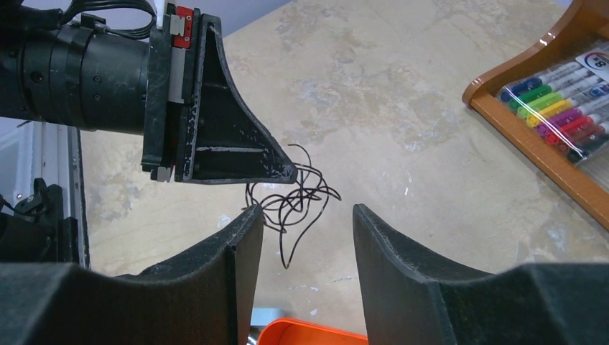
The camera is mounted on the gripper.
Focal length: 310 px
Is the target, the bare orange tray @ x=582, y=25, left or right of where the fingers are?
right
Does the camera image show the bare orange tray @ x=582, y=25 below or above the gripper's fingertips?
above
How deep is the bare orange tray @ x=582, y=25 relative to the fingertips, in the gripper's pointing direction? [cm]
24.0 cm
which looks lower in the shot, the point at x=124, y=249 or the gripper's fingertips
the point at x=124, y=249
